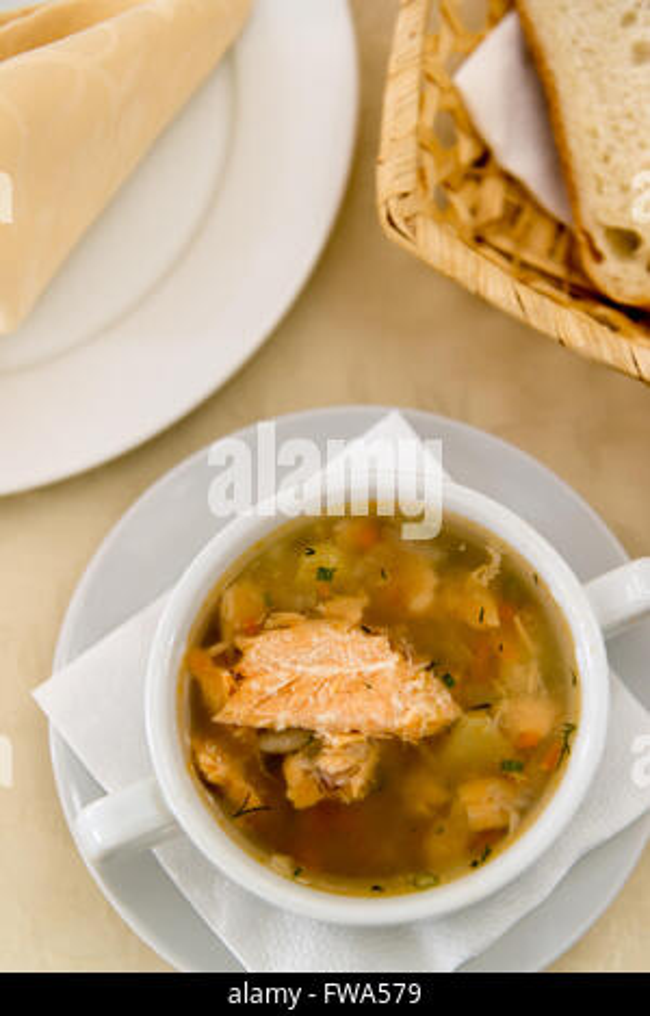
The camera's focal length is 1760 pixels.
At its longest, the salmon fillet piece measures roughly 5.7cm.
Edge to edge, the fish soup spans 9.8cm.
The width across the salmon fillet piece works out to 2.8cm.
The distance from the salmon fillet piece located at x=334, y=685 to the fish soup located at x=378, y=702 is 1.2cm.
